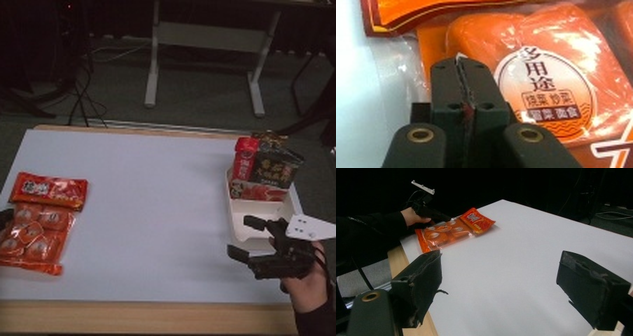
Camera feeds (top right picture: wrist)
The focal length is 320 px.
### What depth would a depth sensor at the camera report for the orange snack pack seen at x=570, y=75? A rough figure will do. Don't use digits.
four inches

### Checking: how far is point x=558, y=110 from my camera right now? A rough figure will do. Don't use digits.
four inches

### Let me know the depth of point x=517, y=78. A rough figure will do. Don't use digits.
four inches

### Let me know the depth of point x=380, y=94. A rough figure will do. Don't use digits.
five inches

### What distance separates point x=441, y=29 from the camera? A rough figure will do. Don't use digits.
five inches

### What depth would a depth sensor at the camera report for point x=398, y=48? A rough figure will do. Don't use digits.
five inches

